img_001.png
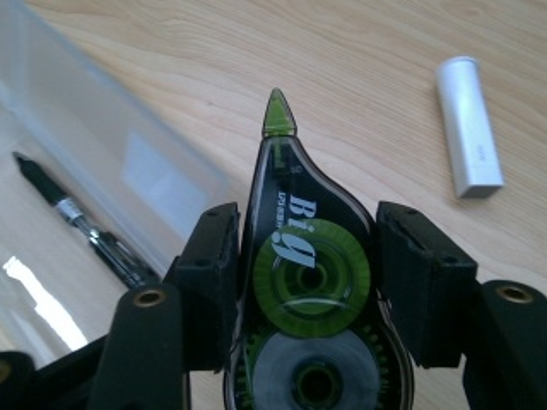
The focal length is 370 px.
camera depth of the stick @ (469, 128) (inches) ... 8.5
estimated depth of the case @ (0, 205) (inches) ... 9.1
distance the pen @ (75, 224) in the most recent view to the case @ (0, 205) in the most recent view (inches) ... 2.3
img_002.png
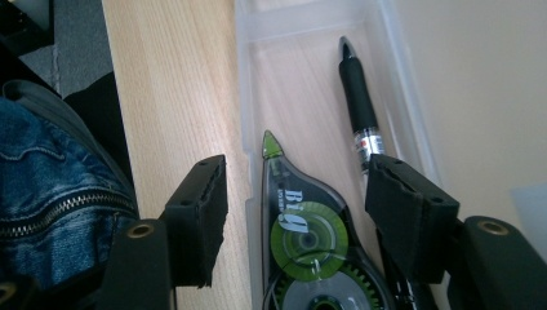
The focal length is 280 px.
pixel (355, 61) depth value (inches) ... 5.5
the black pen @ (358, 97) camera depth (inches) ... 5.2
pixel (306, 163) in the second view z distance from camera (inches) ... 5.4
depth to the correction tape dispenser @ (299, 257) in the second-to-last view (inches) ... 3.4
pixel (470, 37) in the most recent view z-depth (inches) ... 5.7
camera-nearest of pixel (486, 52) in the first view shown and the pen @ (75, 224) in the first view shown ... pen @ (75, 224) in the first view shown
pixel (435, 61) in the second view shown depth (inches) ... 5.7
